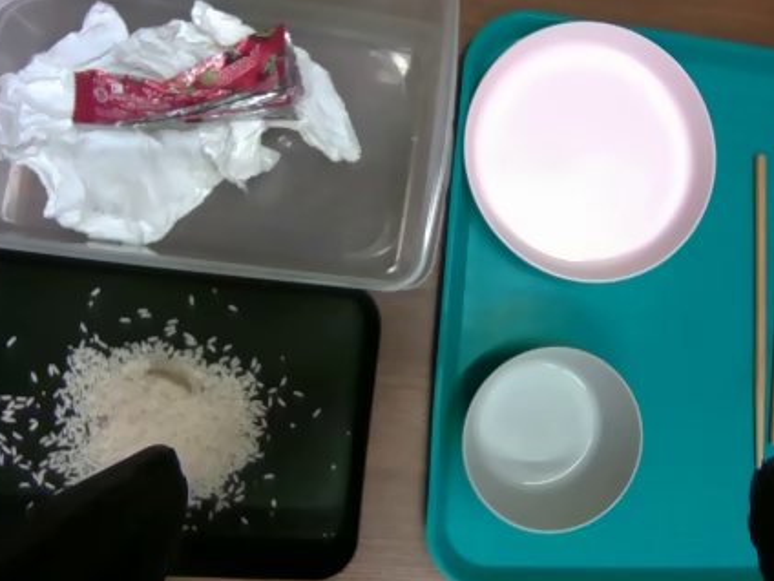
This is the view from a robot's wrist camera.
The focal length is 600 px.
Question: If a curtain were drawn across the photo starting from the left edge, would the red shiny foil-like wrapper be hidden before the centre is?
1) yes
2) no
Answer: 1

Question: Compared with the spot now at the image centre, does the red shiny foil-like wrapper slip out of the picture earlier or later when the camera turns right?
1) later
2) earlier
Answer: 2

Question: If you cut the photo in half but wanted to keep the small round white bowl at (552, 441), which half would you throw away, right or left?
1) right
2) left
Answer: 2

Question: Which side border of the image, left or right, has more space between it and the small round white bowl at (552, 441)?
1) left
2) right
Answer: 1

